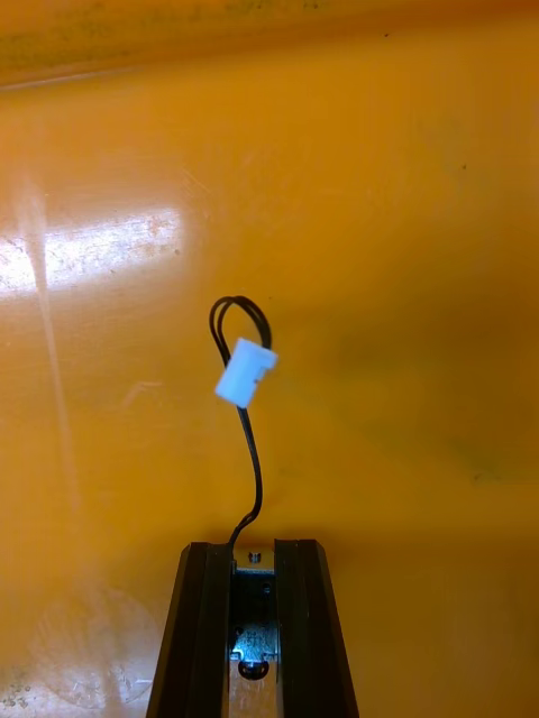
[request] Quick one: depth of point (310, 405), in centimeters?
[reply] Roughly 10.3 cm.
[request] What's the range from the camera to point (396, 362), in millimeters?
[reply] Roughly 102 mm.
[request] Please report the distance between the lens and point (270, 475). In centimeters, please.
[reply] Roughly 10.4 cm.
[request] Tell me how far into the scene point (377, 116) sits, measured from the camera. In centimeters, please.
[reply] Roughly 9.8 cm.
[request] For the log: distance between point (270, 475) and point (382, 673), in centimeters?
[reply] Roughly 5.8 cm.
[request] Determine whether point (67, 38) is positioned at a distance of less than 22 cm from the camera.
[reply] Yes.
